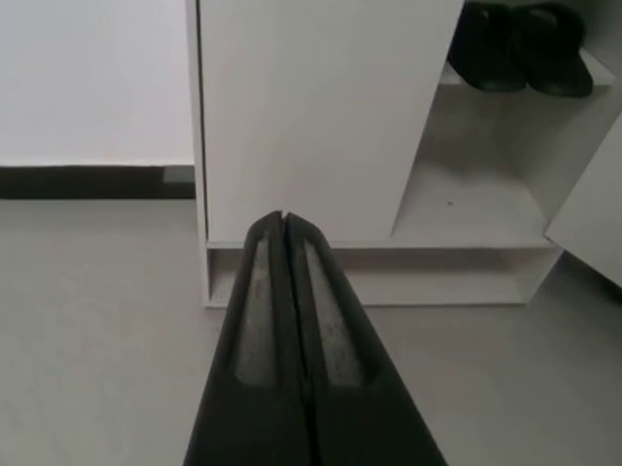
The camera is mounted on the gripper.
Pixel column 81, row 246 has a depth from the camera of 32 inches.
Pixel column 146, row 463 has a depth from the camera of 23 inches.
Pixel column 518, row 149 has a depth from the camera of 34 inches.
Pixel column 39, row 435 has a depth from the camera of 23 inches.
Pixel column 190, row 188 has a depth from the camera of 36 inches.
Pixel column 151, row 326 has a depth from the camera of 29 inches.
